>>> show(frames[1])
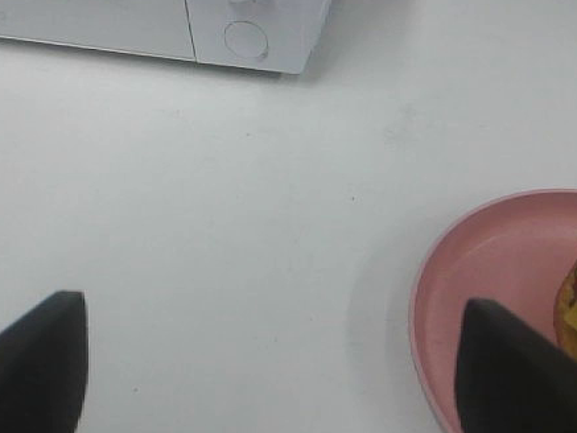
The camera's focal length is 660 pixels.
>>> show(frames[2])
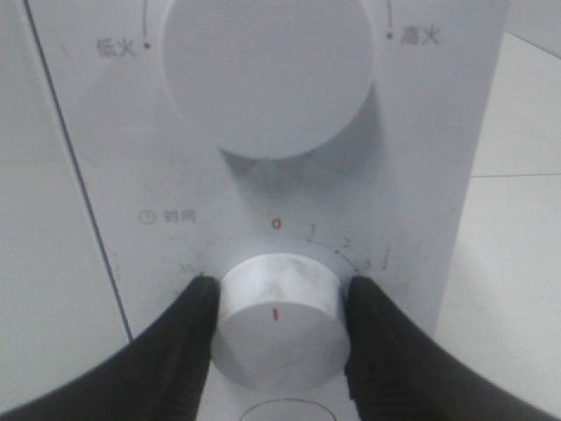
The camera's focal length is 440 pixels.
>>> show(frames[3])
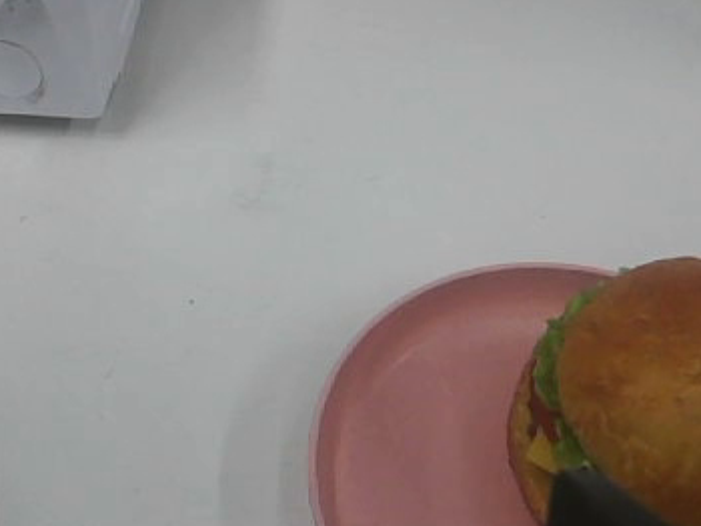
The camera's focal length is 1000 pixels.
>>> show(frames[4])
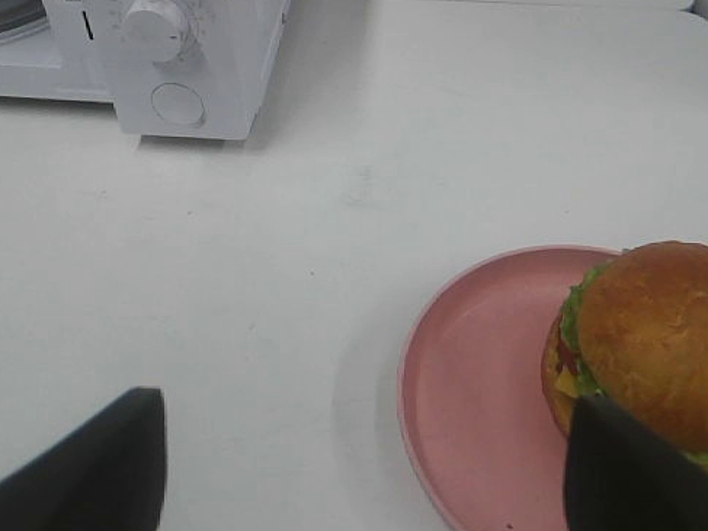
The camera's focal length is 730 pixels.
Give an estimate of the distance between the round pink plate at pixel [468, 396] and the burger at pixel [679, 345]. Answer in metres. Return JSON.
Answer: {"estimate_m": 0.123}
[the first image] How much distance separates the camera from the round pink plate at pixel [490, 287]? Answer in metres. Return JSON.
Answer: {"estimate_m": 0.398}
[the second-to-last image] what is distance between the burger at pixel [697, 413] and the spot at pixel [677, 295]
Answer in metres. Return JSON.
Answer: {"estimate_m": 0.043}
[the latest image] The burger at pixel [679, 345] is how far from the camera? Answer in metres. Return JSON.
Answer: {"estimate_m": 0.315}
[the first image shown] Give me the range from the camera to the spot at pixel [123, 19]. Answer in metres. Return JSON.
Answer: {"estimate_m": 0.515}
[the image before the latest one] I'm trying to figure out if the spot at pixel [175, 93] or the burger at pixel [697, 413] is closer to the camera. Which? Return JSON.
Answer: {"estimate": "burger at pixel [697, 413]"}
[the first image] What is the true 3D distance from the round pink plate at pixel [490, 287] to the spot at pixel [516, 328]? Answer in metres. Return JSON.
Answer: {"estimate_m": 0.300}
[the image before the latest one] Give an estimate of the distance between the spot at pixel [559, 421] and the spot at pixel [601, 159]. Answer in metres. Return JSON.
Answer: {"estimate_m": 0.223}
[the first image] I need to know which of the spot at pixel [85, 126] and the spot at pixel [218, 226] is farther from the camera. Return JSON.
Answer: {"estimate": "spot at pixel [85, 126]"}
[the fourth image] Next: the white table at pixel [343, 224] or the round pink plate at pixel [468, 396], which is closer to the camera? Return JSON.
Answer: {"estimate": "round pink plate"}
